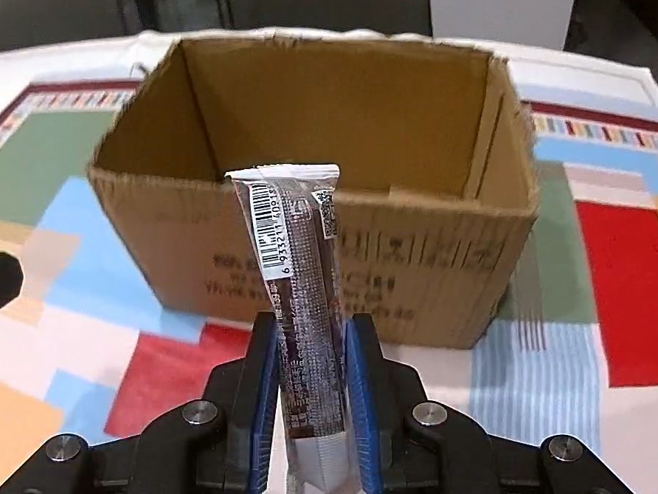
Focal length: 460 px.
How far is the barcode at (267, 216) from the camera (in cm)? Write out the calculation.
True size: about 2.3 cm
Opposite edges: (262, 182), (277, 278)
Apparent size = sqrt((277 - 262)^2 + (278 - 182)^2) = 97 px
Distance = focal length * true size / apparent size = 460 * 2.3 / 97 = 10.9 cm
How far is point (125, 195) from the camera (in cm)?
22.5
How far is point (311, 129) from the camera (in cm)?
35.3
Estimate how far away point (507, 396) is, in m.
0.265
